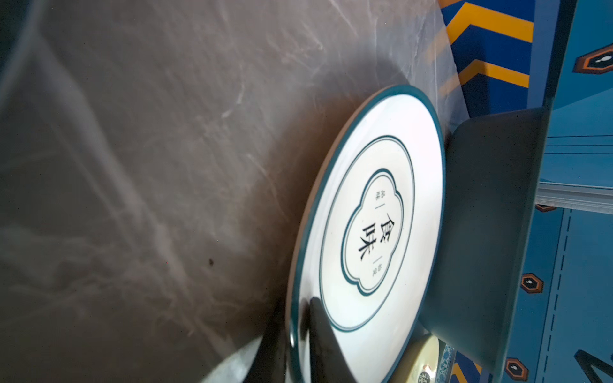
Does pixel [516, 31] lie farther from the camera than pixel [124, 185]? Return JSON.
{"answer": true}

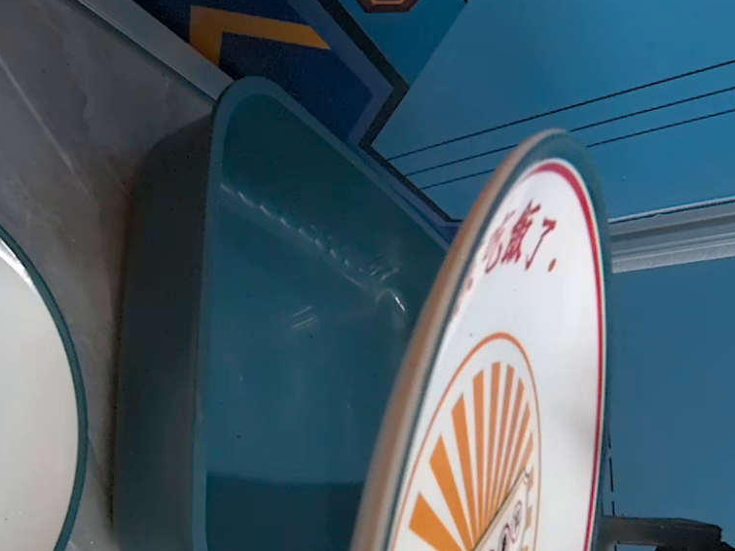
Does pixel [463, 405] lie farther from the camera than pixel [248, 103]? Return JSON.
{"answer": false}

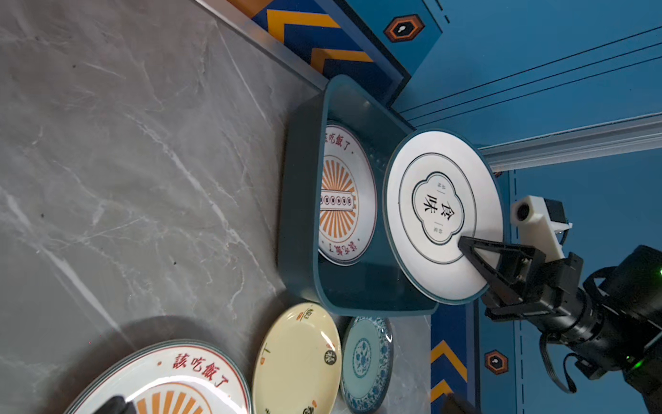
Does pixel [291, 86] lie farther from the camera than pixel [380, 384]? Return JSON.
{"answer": false}

